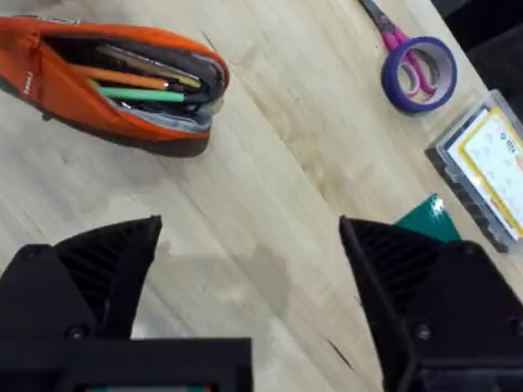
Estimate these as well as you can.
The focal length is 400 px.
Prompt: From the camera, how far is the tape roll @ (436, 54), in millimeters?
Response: 537 millimeters

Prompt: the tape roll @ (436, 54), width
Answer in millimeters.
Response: 101 millimeters

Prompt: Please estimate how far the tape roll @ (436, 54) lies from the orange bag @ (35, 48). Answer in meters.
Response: 0.483 meters

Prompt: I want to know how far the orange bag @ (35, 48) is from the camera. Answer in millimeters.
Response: 331 millimeters

